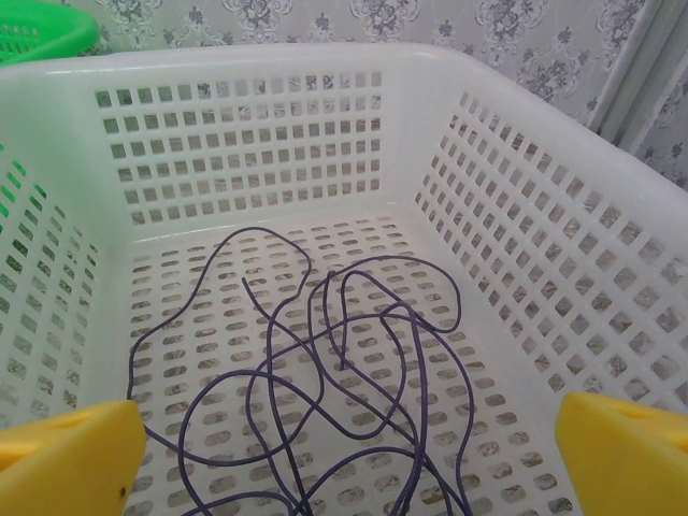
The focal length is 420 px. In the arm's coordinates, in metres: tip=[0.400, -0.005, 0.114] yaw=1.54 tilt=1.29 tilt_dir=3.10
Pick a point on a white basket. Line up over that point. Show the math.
White basket: at (361, 151)
Going straight down, the gripper lands: below the picture
Offset right in the picture ~ 0.013 m
Offset up in the picture ~ 0.204 m
Picture right, in the arm's axes = (cos(yaw), sin(yaw)) = (cos(1.54), sin(1.54)) = (0.031, 1.000)
Picture up, in the arm's axes = (-sin(yaw), cos(yaw)) = (-1.000, 0.031)
Move = offset right * picture right + offset up * picture up = 0.013 * (0.031, 1.000) + 0.204 * (-1.000, 0.031) = (-0.204, 0.019) m
New position = tip + move = (0.400, -0.005) + (-0.204, 0.019) = (0.196, 0.014) m
Distance to move = sqrt((-0.204)**2 + 0.019**2) = 0.205 m
Lined up to begin with (within 0.02 m)? 0.205 >= 0.02, so no
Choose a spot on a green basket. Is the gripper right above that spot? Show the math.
Green basket: at (37, 31)
Going straight down, the gripper lands: below the picture
Offset right in the picture ~ -0.234 m
Offset up in the picture ~ 0.306 m
Picture right, in the arm's axes = (cos(yaw), sin(yaw)) = (cos(1.54), sin(1.54)) = (0.031, 1.000)
Picture up, in the arm's axes = (-sin(yaw), cos(yaw)) = (-1.000, 0.031)
Move = offset right * picture right + offset up * picture up = -0.234 * (0.031, 1.000) + 0.306 * (-1.000, 0.031) = (-0.313, -0.225) m
New position = tip + move = (0.400, -0.005) + (-0.313, -0.225) = (0.087, -0.230) m
Distance to move = sqrt((-0.313)**2 + (-0.225)**2) = 0.385 m
Lined up (within 0.02 m)? 0.385 >= 0.02, so no
